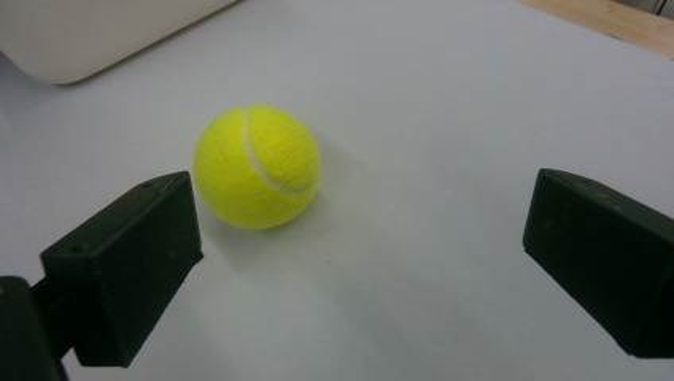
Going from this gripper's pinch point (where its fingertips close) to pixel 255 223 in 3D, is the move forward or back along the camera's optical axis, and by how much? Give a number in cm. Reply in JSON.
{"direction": "forward", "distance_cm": 6.2}

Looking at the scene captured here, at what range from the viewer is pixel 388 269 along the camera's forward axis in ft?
0.619

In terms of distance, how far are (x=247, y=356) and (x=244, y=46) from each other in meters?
0.259

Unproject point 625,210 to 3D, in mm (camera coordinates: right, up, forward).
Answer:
(57, -4, 68)

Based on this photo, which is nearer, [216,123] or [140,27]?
[216,123]

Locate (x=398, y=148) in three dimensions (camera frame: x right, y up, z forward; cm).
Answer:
(4.2, 2.8, 23.6)

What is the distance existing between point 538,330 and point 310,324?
111 mm

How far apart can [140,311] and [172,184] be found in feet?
0.094

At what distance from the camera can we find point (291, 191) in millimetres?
169

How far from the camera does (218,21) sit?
1.108 feet

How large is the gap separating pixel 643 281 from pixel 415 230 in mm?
138

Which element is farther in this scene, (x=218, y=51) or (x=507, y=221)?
(x=218, y=51)

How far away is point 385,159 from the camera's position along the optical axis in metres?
0.232

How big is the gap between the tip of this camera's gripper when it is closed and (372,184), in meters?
0.110

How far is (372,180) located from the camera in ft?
0.730

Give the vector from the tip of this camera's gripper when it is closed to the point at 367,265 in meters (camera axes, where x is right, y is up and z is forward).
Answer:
(0.009, -0.035, 0.078)

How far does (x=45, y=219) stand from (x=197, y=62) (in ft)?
0.552

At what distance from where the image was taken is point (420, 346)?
16.6 centimetres

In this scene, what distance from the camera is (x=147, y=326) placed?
7.1cm

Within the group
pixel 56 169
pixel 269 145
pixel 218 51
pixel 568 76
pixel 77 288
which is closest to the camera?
pixel 77 288

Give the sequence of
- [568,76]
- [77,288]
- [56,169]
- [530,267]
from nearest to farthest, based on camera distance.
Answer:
[77,288] < [530,267] < [56,169] < [568,76]

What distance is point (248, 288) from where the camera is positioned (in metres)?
0.187

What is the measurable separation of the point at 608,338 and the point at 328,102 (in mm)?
219

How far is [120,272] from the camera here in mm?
63

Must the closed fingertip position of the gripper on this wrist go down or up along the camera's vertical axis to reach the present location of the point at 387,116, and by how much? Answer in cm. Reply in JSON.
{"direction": "up", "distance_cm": 6.0}

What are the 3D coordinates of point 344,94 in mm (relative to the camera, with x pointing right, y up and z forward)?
(6, 75, 270)

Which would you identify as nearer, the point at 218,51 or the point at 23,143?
the point at 23,143
